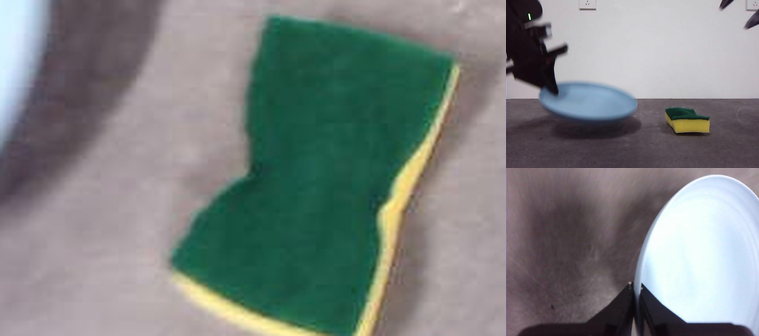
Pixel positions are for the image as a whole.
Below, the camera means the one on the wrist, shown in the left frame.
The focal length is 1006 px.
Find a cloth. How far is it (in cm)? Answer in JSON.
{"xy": [318, 184], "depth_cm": 32.0}
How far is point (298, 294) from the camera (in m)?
0.31
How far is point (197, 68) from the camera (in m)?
0.39
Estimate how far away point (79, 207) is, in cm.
38.4
